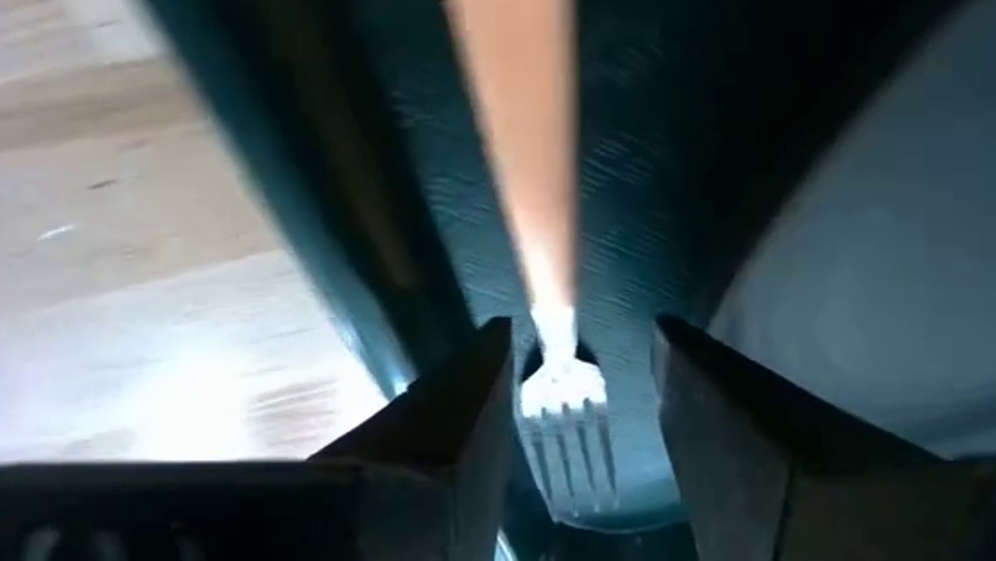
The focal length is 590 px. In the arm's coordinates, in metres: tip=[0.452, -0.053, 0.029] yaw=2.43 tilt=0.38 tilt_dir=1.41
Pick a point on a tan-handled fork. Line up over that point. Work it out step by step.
Tan-handled fork: at (520, 149)
Going straight down, the gripper lands at: (555, 244)
Offset right in the picture ≈ -0.007 m
Offset up in the picture ≈ 0.025 m
Picture right, in the arm's axes = (cos(yaw), sin(yaw)) = (cos(2.43), sin(2.43)) = (-0.757, 0.653)
Picture up, in the arm's axes = (-sin(yaw), cos(yaw)) = (-0.653, -0.757)
Move = offset right * picture right + offset up * picture up = -0.007 * (-0.757, 0.653) + 0.025 * (-0.653, -0.757) = (-0.011, -0.023) m
New position = tip + move = (0.452, -0.053) + (-0.011, -0.023) = (0.441, -0.076) m
Distance to move = sqrt((-0.011)^2 + (-0.023)^2) = 0.025 m
Already lined up (within 0.02 m)? 0.025 >= 0.02, so no
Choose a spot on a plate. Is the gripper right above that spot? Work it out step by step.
Plate: at (916, 239)
Going straight down, the gripper lands at: (555, 244)
Offset right in the picture ≈ 0.094 m
Offset up in the picture ≈ -0.010 m
Picture right, in the arm's axes = (cos(yaw), sin(yaw)) = (cos(2.43), sin(2.43)) = (-0.757, 0.653)
Picture up, in the arm's axes = (-sin(yaw), cos(yaw)) = (-0.653, -0.757)
Move = offset right * picture right + offset up * picture up = 0.094 * (-0.757, 0.653) + (-0.010) * (-0.653, -0.757) = (-0.065, 0.069) m
New position = tip + move = (0.452, -0.053) + (-0.065, 0.069) = (0.387, 0.016) m
Distance to move = sqrt((-0.065)^2 + 0.069^2) = 0.095 m
Lined up (within 0.02 m)? 0.095 >= 0.02, so no
